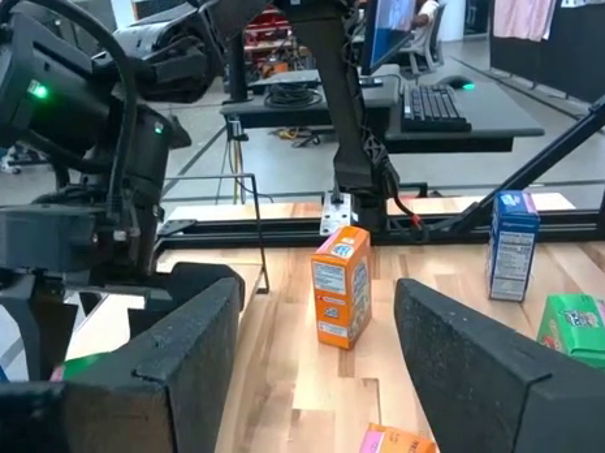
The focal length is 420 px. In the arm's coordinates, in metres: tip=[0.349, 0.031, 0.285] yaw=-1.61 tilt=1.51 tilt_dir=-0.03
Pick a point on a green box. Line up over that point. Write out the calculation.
Green box: pixel (578, 328)
Spot straight below the gripper: below the picture
Gap right in the picture ≈ 0.200 m
Gap up in the picture ≈ 0.164 m
Picture right, in the arm's axes = (cos(yaw), sin(yaw)) = (cos(-1.61), sin(-1.61)) = (-0.039, -0.999)
Picture up, in the arm's axes = (-sin(yaw), cos(yaw)) = (0.999, -0.039)
Move = gap right * picture right + gap up * picture up = 0.200 * (-0.039, -0.999) + 0.164 * (0.999, -0.039) = (0.156, -0.206) m
New position = tip + move = (0.349, 0.031) + (0.156, -0.206) = (0.505, -0.175) m
Length of the move = sqrt(0.156^2 + (-0.206)^2) = 0.258 m
Lined up already (within 0.02 m)? 0.258 >= 0.02, so no
